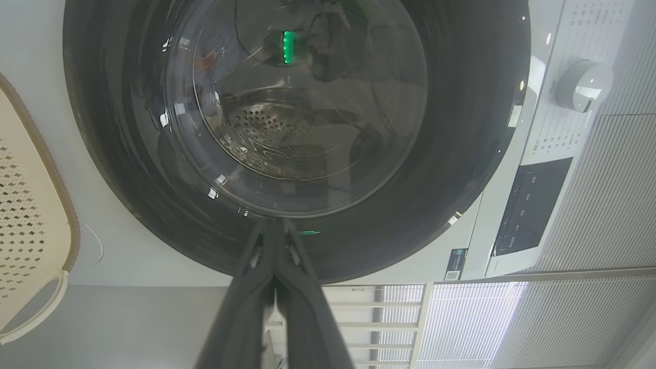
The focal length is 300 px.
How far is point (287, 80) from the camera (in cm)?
35.8
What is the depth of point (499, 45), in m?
0.281
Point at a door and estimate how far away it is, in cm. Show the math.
Pixel: (464, 141)
Opposite edges: (77, 119), (507, 119)
Apparent span = 507 - 77 = 430 px
Real span ≈ 47.0 cm
Depth = focal length * real span / apparent span = 300 * 47.0 / 430 = 32.8 cm
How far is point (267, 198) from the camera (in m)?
0.419
